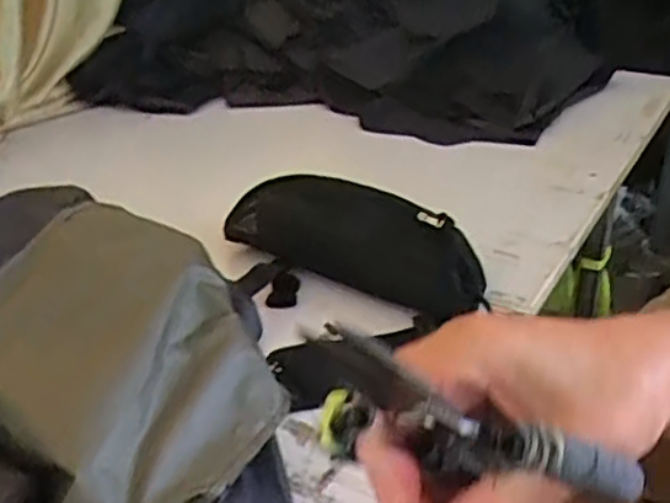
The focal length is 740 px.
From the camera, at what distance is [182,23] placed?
3.888 feet

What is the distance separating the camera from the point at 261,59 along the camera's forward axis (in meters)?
1.217

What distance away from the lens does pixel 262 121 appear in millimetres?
1158

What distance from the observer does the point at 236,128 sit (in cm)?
118.1

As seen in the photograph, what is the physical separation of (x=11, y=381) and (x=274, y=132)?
76.4 centimetres

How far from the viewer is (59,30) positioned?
3.660ft

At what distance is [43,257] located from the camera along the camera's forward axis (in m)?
0.527

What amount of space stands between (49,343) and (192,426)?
11.6 centimetres

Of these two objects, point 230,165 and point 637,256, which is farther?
point 637,256

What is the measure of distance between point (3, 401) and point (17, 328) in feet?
0.181

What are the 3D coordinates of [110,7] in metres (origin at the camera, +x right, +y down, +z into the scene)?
(-0.351, -0.380, 1.161)

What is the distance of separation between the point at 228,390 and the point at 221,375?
12 mm

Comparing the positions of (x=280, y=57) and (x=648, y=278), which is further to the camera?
(x=648, y=278)

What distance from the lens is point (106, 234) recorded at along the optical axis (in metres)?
0.546

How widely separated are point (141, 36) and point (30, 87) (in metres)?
0.189

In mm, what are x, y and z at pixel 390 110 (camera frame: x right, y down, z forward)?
(85, -217, 1131)

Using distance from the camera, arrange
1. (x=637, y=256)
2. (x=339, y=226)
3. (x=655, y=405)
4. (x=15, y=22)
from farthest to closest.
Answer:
(x=637, y=256)
(x=15, y=22)
(x=339, y=226)
(x=655, y=405)

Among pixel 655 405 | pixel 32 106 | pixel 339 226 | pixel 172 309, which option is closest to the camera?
pixel 655 405

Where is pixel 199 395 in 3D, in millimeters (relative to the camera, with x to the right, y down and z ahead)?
(-85, 91, 471)

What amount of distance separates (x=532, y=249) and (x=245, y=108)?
54.5 cm

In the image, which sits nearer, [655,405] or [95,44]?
[655,405]

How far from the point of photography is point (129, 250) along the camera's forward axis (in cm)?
54.3

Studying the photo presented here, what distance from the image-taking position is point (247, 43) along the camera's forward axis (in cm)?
121.0
